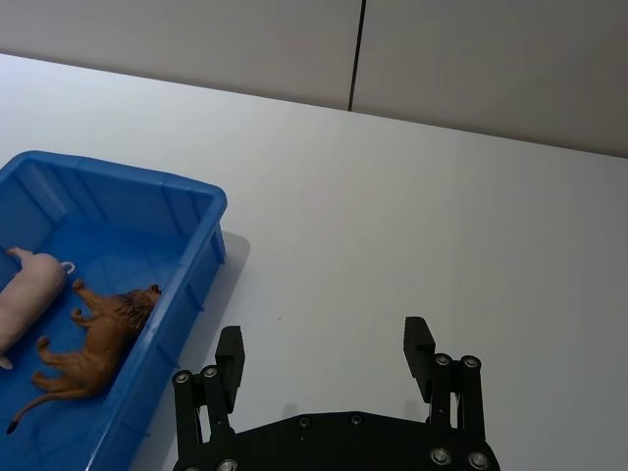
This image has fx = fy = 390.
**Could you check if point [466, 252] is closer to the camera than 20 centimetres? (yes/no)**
No.

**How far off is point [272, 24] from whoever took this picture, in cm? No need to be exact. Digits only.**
42

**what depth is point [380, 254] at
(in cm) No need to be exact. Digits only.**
35

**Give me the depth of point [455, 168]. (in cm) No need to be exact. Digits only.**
42

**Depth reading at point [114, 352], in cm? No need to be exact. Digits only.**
27

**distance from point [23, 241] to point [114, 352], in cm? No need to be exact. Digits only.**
14

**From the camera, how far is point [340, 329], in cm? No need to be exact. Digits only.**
31

